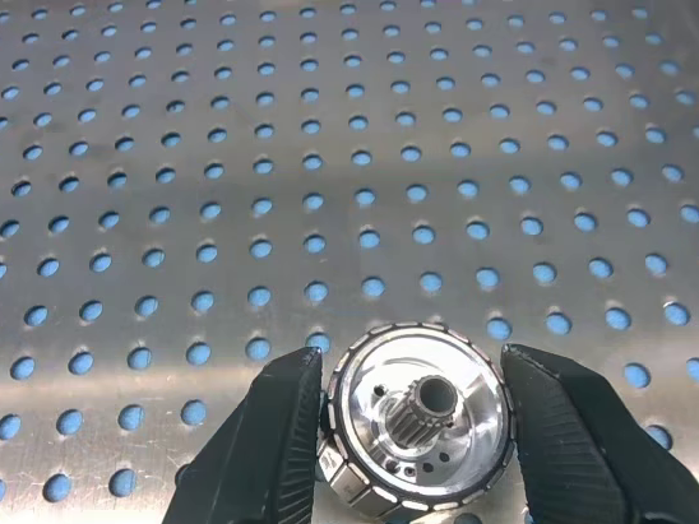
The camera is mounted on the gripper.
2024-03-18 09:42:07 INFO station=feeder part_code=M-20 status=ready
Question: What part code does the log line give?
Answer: M-20

Question: Teleop here, how wide is the object at (419, 434) so I can set the jaws? Roughly is fine.
Answer: roughly 4 centimeters

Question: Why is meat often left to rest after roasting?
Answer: So it keeps more of its juices.

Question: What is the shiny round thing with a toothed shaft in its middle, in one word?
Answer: Hub

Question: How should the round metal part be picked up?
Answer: Grip its outer rim from opposite sides.

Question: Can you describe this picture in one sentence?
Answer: Two black gripper fingers are on either side of a round metal part with a splined center, over a perforated metal surface with blue showing through the holes.

